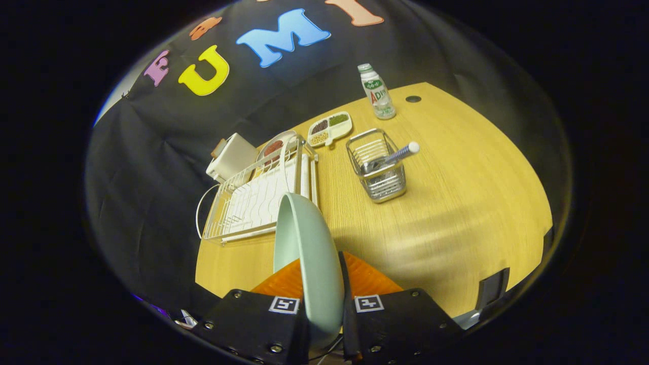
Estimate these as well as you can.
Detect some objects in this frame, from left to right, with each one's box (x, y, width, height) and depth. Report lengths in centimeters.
white dish rack: [201, 133, 117, 112], 49.6 cm
white divided food tray: [307, 111, 45, 37], 49.1 cm
metal wire basket: [346, 128, 60, 75], 38.4 cm
white bottle: [357, 63, 38, 57], 33.5 cm
brush with white handle: [362, 141, 58, 33], 16.5 cm

